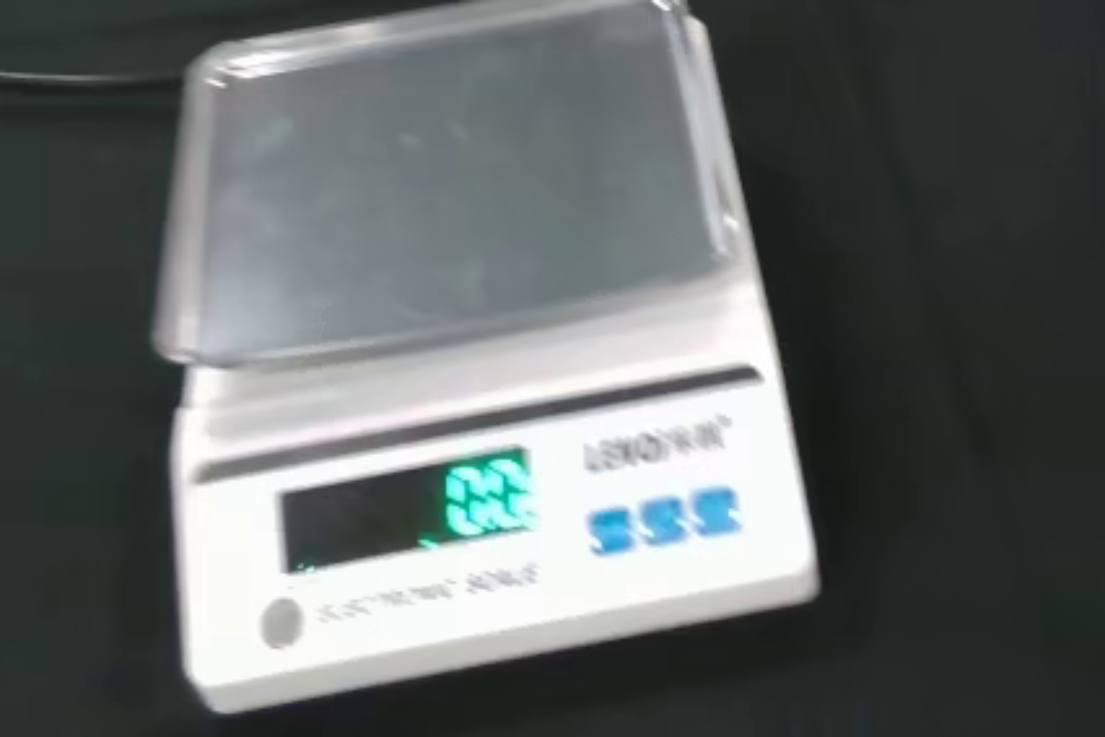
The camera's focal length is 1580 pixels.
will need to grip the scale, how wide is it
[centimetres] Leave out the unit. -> 18.3
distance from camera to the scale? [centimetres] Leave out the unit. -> 48.8
